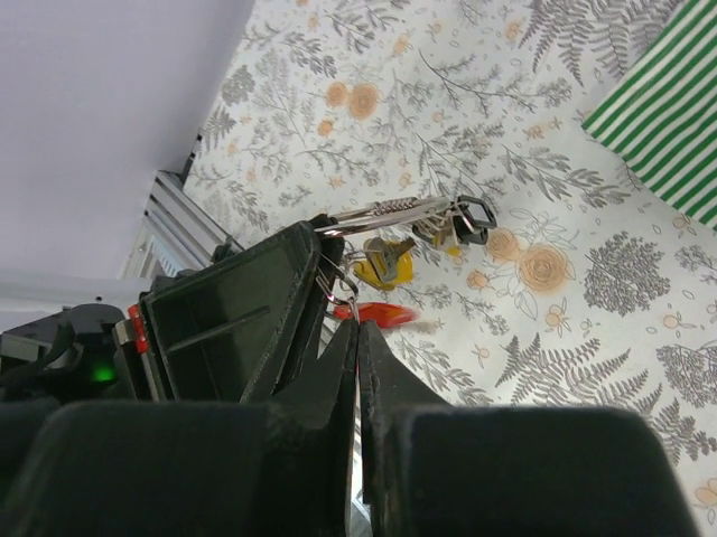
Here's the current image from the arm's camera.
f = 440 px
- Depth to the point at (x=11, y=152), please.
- 55.3cm
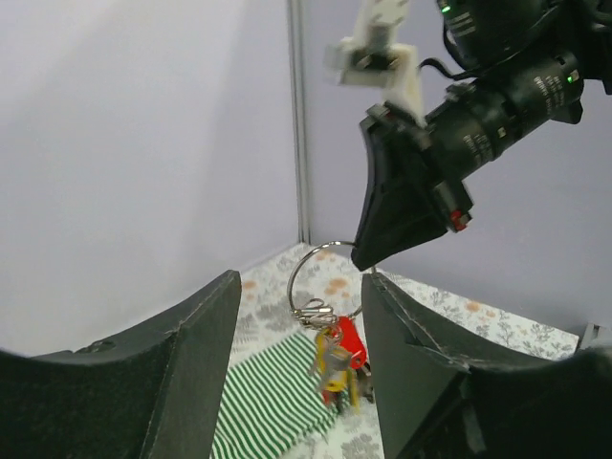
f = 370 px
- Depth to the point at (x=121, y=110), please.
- 67.6cm
